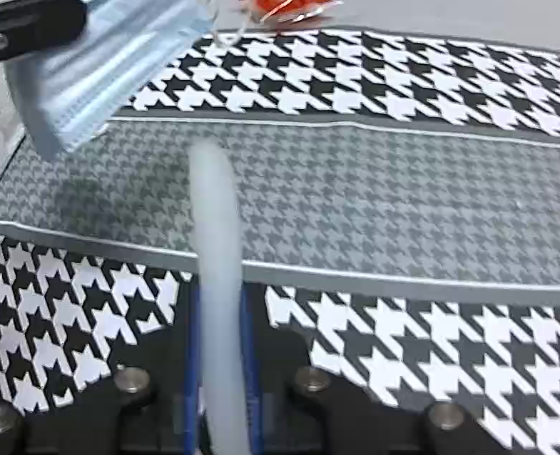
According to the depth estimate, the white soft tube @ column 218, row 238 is twelve centimetres from the camera.
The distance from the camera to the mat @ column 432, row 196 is twenty-two centimetres.
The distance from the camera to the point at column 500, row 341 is seventeen centimetres.
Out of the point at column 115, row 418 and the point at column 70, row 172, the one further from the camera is the point at column 70, row 172.
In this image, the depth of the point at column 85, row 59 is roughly fifteen centimetres.
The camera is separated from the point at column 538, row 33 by thirty-three centimetres.
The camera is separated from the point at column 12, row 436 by six centimetres.
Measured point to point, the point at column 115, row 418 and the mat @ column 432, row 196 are nineteen centimetres apart.
